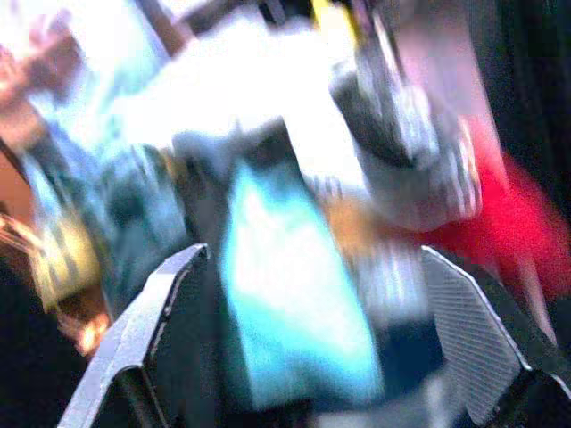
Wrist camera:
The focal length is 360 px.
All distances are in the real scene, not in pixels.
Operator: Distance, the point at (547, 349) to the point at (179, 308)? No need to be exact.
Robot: ~8 centimetres
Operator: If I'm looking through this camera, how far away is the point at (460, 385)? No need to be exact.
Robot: ~9 centimetres
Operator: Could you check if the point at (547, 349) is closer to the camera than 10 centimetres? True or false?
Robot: true
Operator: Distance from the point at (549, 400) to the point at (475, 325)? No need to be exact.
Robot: ~2 centimetres
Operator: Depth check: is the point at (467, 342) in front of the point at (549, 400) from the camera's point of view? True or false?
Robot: false
